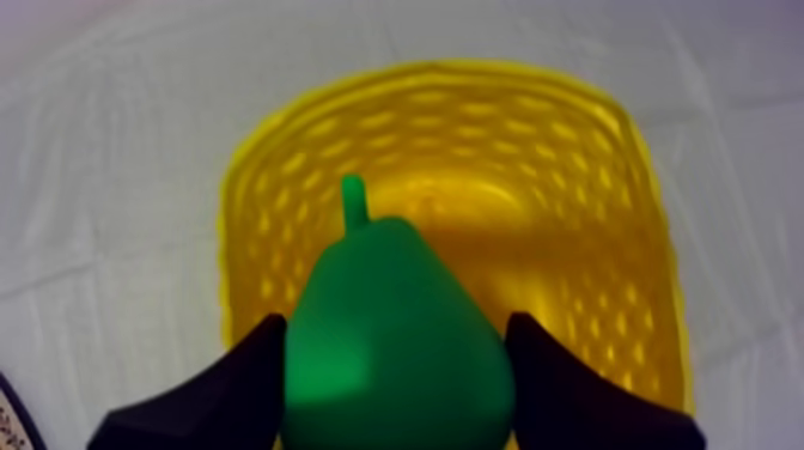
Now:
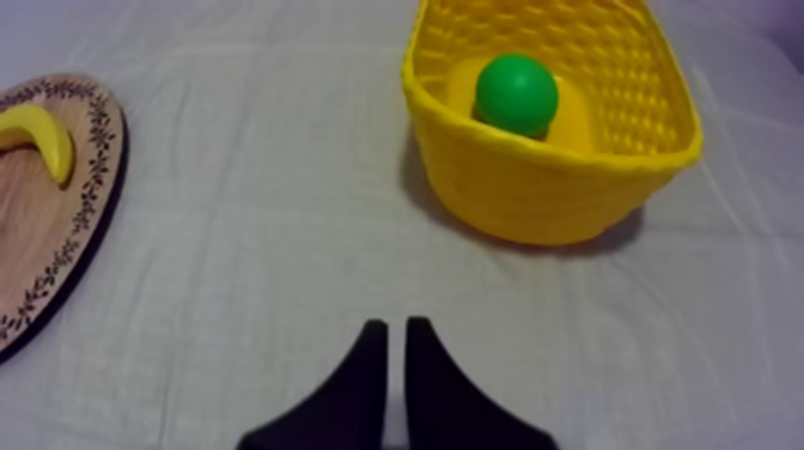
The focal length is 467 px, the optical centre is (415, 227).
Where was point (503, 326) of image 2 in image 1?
out of view
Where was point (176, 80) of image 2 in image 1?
[38, 335]
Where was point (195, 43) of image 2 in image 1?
[32, 264]
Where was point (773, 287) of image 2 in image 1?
[771, 395]
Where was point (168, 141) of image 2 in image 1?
[71, 432]
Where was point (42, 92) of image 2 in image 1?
out of view
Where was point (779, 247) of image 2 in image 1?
[786, 330]
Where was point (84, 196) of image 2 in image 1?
out of view
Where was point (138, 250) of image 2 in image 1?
out of view
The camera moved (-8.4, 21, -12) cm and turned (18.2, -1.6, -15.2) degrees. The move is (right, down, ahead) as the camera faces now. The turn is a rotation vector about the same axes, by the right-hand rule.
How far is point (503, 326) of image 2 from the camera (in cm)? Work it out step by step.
Same point in image 1: out of view, so can't triangulate
Depth ~ 26.9 cm
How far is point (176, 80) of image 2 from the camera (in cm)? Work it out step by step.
Same point in image 1: (38, 335)
Lens distortion: too large to triangulate
Depth ~ 35.5 cm
